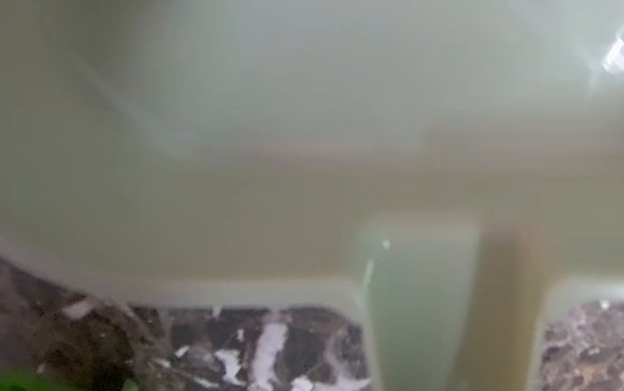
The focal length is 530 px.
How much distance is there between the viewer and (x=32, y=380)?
0.419 ft

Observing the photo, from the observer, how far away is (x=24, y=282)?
5.19 inches

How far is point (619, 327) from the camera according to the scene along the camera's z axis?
0.329 ft

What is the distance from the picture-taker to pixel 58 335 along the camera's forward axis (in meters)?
0.139

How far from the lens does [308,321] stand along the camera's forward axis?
11.9 cm

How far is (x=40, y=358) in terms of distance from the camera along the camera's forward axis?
14.5cm

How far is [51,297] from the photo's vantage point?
133 millimetres

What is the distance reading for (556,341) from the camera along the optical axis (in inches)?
4.18
